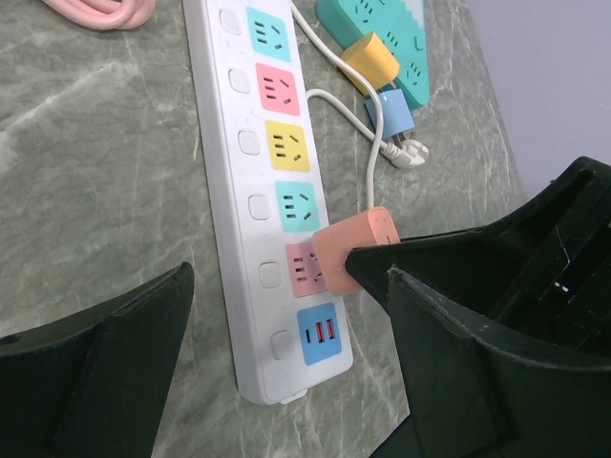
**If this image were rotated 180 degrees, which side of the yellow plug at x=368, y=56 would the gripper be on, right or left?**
right

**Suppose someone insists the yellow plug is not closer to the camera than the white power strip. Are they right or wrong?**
right

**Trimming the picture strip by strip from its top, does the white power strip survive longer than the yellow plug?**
yes

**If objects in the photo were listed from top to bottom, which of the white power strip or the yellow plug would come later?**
the white power strip

